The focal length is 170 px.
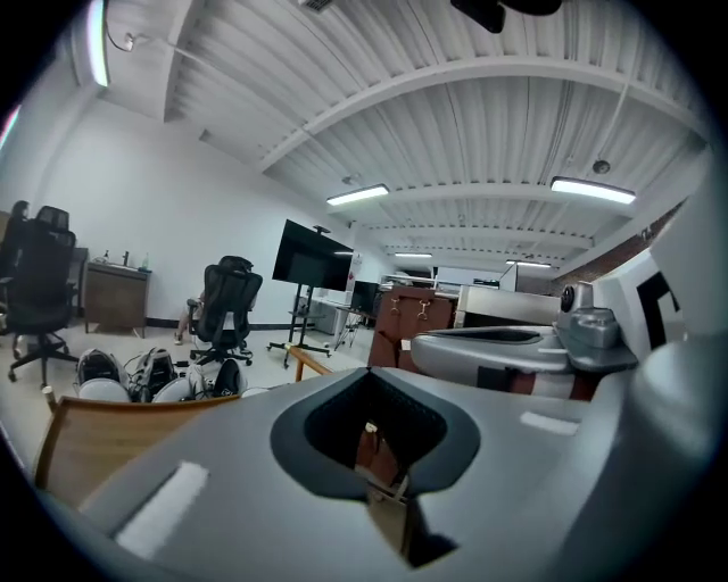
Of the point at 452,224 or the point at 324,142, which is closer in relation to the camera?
the point at 324,142

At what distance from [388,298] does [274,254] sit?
2.829 metres

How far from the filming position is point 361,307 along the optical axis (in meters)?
2.701

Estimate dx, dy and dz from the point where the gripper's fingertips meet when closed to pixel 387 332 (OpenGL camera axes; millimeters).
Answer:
(80, -117, -517)

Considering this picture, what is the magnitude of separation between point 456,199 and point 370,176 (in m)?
1.549

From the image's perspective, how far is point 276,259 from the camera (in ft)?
5.847

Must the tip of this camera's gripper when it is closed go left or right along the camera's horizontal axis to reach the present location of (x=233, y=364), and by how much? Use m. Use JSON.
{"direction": "left", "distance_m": 0.900}

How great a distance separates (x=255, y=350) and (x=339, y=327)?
4.815 feet

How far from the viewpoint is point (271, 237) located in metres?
2.734

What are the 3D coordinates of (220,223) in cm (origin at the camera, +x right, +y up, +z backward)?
(-211.8, 94.6, -200.2)

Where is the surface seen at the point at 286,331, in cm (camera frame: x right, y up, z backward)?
(-148.9, -84.6, -306.3)

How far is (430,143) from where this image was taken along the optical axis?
163.4cm

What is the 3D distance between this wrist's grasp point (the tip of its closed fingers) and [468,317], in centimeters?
47.1

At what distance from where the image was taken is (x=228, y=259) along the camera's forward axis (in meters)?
1.242

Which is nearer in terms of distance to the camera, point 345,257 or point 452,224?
point 345,257

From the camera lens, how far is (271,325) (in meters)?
2.881

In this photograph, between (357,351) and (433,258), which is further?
(433,258)

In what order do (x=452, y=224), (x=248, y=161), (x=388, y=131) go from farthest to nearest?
(x=452, y=224) > (x=248, y=161) > (x=388, y=131)

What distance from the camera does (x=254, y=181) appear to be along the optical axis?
2.303 m

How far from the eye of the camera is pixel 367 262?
493.5 centimetres

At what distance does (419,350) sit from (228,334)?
5.551ft

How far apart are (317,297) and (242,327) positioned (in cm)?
199.1

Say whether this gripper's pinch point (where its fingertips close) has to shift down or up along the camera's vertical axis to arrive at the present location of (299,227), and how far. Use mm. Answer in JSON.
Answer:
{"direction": "up", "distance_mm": 777}

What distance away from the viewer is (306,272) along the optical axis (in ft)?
7.014

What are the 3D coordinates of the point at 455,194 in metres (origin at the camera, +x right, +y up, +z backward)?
(1.411, 1.427, -2.267)

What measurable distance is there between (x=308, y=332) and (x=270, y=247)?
1.791 meters

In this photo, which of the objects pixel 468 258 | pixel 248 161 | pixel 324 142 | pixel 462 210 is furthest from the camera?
pixel 468 258
